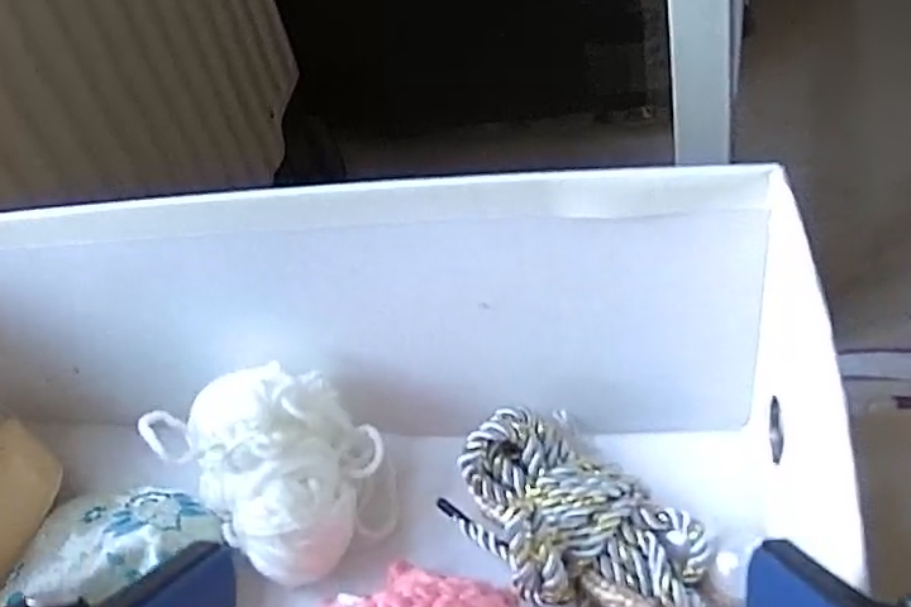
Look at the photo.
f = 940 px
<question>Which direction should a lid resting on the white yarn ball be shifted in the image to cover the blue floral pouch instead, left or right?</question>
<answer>left</answer>
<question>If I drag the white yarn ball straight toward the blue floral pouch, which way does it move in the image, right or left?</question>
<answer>left</answer>
